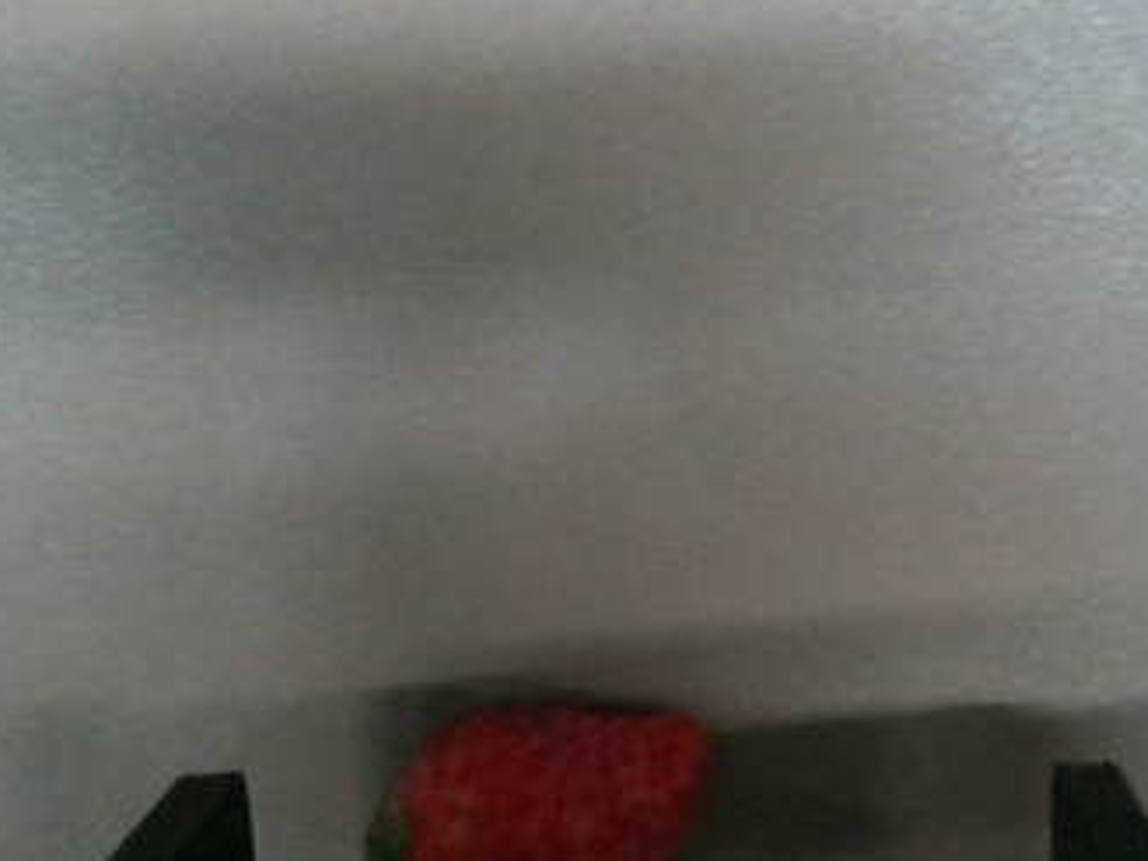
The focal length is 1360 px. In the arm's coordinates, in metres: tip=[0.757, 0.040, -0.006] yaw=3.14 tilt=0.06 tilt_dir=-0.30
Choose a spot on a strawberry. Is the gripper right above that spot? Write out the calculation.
Strawberry: pixel (530, 831)
Spot straight below the gripper: (654, 788)
Offset right in the image ≈ -0.010 m
Offset up in the image ≈ 0.006 m, ignoring height (the point only appears below the landing spot because of the viewpoint)
Image right, in the arm's axes = (cos(yaw), sin(yaw)) = (cos(3.14), sin(3.14)) = (-1.000, 0.002)
Image up, in the arm's axes = (-sin(yaw), cos(yaw)) = (-0.002, -1.000)
Move = offset right × image right + offset up × image up = -0.010 × (-1.000, 0.002) + 0.006 × (-0.002, -1.000) = (0.010, -0.006) m
Target = tip + move = (0.757, 0.040) + (0.010, -0.006) = (0.767, 0.034) m
Distance to move = √(0.010² + (-0.006)²) = 0.012 m
Lined up (within 0.02 m)? 0.012 < 0.02, so yes
